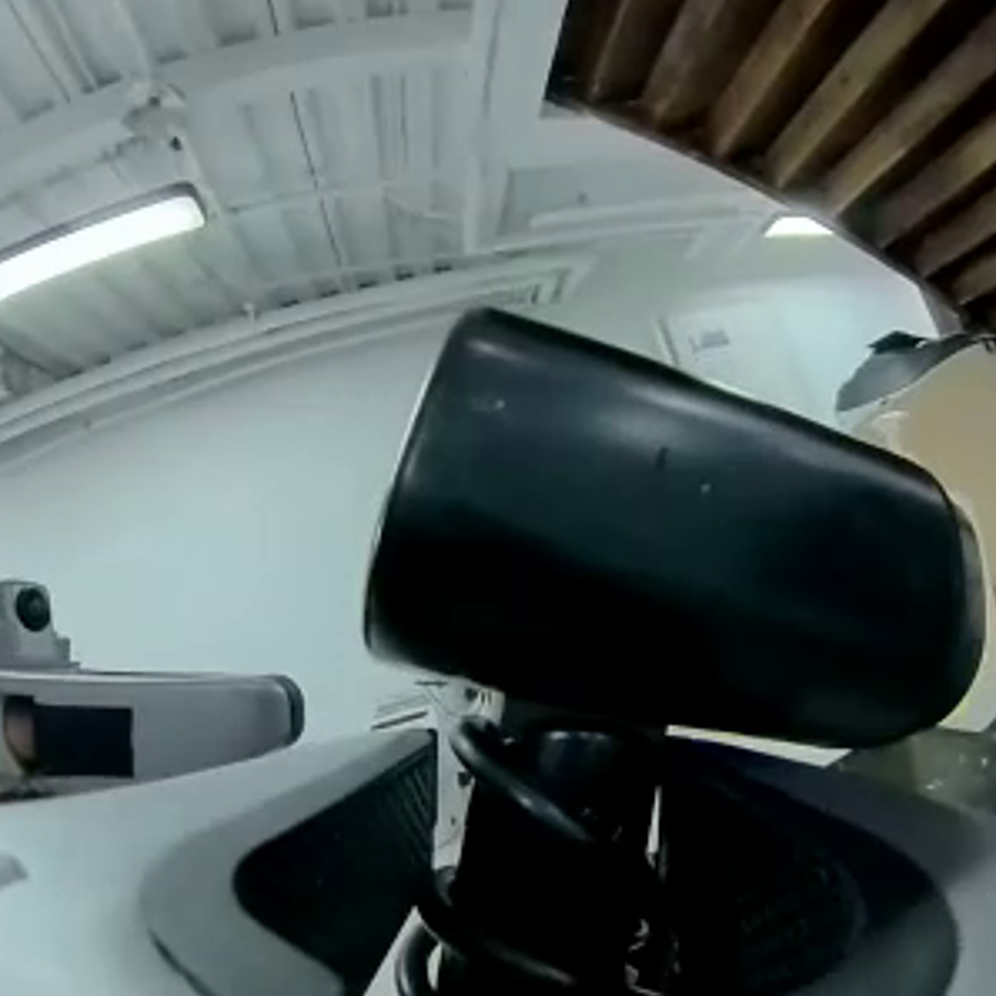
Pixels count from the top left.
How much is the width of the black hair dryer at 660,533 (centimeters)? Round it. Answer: 6cm
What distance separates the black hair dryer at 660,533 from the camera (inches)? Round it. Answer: 3in
